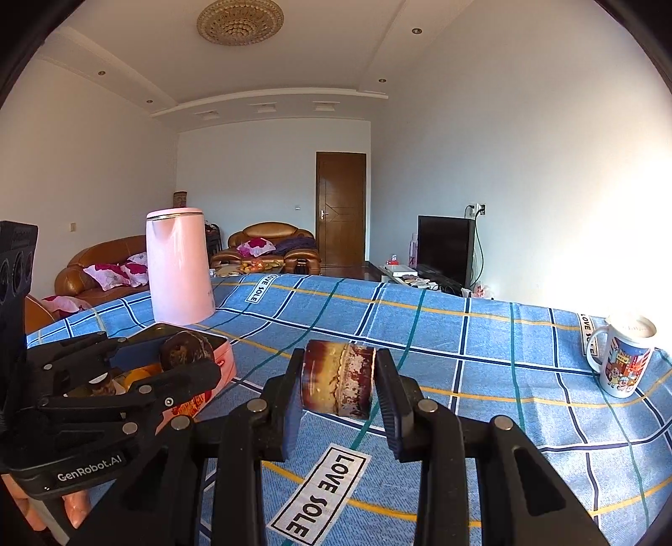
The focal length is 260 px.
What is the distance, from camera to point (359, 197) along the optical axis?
14.333 ft

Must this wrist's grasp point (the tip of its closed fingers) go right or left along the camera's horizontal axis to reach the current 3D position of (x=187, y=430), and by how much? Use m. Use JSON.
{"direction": "left", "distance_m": 0.047}

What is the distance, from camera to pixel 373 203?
421.1 cm

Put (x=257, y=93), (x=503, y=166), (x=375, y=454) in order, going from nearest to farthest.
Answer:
(x=375, y=454), (x=503, y=166), (x=257, y=93)

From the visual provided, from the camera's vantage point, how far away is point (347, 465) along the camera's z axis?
0.170 meters

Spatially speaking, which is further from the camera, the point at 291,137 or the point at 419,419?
the point at 291,137

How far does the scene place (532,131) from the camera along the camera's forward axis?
87.3 centimetres

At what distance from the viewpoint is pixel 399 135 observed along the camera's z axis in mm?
2777

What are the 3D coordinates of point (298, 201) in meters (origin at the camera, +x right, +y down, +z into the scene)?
(-0.686, -1.491, 4.177)

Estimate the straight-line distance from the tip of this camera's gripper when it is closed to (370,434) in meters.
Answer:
0.124

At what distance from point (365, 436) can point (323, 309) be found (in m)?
0.258

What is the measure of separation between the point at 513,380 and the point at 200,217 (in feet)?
1.861

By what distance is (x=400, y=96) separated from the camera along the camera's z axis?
2.518 metres

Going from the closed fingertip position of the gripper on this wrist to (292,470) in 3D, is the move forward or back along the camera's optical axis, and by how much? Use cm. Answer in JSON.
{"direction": "forward", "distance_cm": 3.3}

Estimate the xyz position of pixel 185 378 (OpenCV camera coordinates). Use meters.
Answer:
(-0.078, 0.045, 0.108)

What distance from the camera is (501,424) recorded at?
0.201 ft

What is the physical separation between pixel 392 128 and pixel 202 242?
3413 millimetres

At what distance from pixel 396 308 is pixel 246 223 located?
165.89 inches

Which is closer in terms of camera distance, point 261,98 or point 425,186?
point 425,186

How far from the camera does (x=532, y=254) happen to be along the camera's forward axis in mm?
1068

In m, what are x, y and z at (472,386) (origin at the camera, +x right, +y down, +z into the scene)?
(0.155, 0.113, 0.257)

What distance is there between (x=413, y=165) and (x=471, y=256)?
1559 millimetres

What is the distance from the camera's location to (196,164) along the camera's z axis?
3663 millimetres

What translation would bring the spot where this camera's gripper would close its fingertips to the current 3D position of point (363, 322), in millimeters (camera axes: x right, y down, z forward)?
(37, 16, 270)

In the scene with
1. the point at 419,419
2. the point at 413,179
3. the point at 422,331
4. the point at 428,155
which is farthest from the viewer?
the point at 413,179

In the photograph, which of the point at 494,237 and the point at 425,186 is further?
the point at 425,186

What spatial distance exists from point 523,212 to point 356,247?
3591 millimetres
